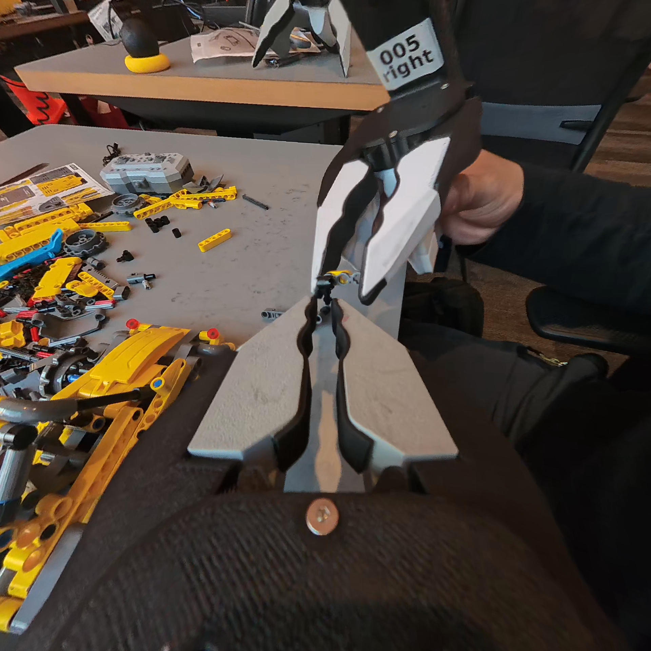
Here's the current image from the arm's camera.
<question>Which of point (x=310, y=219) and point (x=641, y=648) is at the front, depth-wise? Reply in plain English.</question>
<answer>Comparing point (x=310, y=219) and point (x=641, y=648), the smaller distance from the camera belongs to point (x=641, y=648).</answer>
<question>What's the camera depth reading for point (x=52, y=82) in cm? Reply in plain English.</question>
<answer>Point (x=52, y=82) has a depth from the camera of 49.9 centimetres.</answer>
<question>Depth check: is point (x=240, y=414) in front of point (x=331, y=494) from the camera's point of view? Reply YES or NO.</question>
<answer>NO</answer>
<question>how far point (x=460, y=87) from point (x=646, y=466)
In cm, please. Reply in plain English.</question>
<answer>The distance from point (x=460, y=87) to point (x=646, y=466) is 24.4 centimetres.</answer>
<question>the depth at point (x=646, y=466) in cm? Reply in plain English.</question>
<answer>Relative to the camera, point (x=646, y=466) sits at a depth of 15.7 centimetres.</answer>
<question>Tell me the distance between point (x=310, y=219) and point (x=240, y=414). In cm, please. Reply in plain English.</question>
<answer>The straight-line distance between point (x=310, y=219) and point (x=240, y=414) is 30.2 centimetres.</answer>
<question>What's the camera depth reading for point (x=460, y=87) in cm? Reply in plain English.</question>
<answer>Point (x=460, y=87) appears at a camera distance of 16.0 centimetres.</answer>
